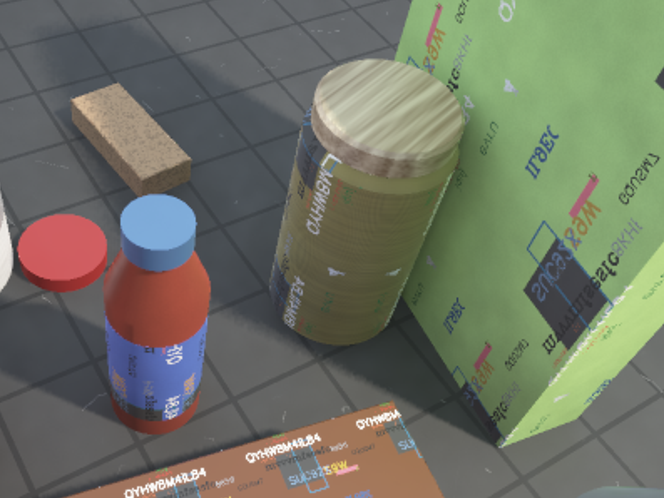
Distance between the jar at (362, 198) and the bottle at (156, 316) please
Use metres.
0.107 m

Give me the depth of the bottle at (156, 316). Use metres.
0.319 m

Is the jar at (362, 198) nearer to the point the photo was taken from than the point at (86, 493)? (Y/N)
N

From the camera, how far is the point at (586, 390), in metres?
0.412 m

